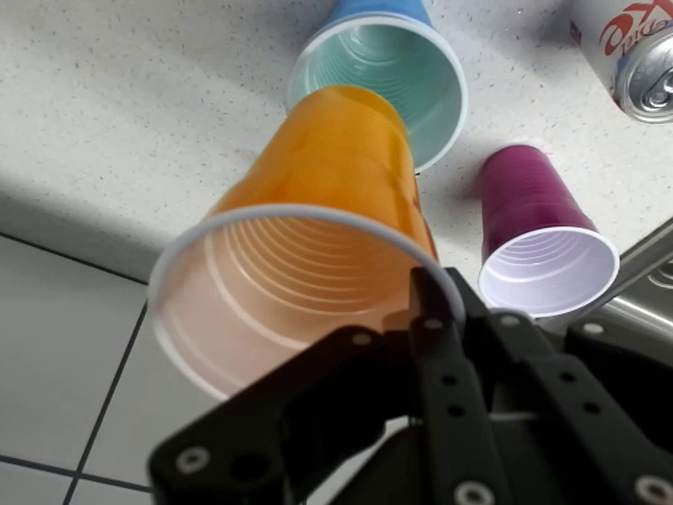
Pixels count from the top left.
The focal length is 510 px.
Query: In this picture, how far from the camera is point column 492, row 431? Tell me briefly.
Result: Maybe 8.5 cm.
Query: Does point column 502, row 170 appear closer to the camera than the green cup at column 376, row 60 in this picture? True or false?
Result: false
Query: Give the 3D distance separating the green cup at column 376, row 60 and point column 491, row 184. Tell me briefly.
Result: approx 13.4 cm
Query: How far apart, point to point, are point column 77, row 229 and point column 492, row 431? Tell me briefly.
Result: Estimated: 51.6 cm.
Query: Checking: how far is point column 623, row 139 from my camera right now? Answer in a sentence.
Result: It's about 39.7 cm away.
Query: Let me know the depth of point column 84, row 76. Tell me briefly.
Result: 39.6 cm, roughly.
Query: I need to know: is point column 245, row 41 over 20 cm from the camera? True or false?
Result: true
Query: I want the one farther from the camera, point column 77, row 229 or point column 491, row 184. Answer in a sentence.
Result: Point column 77, row 229 sits farther back.
